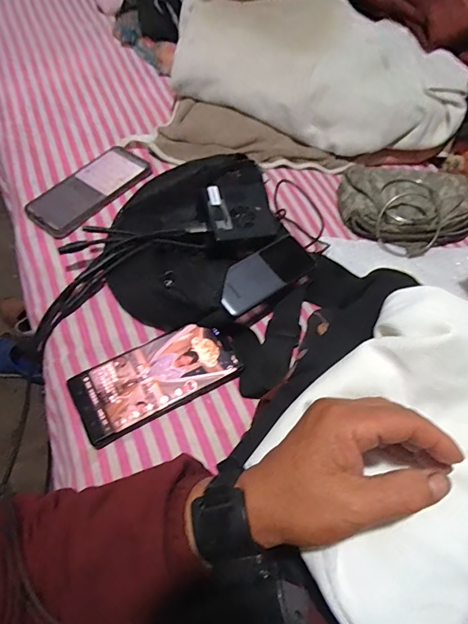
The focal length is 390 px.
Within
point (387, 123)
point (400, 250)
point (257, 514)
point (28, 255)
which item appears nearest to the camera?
point (257, 514)

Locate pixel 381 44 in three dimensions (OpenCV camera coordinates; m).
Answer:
(0.231, -0.416, 0.651)

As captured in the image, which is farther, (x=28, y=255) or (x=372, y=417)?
(x=28, y=255)

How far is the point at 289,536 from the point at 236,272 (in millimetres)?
272

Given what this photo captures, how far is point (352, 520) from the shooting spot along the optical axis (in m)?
0.20

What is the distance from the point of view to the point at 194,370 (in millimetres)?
387

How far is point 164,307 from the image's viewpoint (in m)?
0.42

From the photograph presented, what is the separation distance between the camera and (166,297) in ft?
1.39

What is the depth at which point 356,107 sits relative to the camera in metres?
0.59

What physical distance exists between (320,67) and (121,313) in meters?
0.45

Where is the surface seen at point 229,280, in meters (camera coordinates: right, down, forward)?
(-0.005, -0.031, 0.414)

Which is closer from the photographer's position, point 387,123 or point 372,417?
point 372,417

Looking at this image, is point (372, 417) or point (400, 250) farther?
point (400, 250)

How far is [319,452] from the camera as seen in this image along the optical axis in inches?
8.26

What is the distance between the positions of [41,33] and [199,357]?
73.9 centimetres

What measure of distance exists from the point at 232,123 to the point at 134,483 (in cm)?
50.5

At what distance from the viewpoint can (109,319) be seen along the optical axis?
0.42 metres

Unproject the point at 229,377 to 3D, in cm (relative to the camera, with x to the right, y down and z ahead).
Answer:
(-0.5, 6.8, 39.1)

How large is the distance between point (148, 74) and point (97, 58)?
0.11 metres

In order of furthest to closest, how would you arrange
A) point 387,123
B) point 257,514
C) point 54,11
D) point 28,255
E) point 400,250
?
point 54,11 > point 387,123 > point 400,250 > point 28,255 > point 257,514

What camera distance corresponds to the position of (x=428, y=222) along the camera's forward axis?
519mm

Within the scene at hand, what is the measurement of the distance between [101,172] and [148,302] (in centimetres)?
22.7

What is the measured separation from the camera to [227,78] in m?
0.60
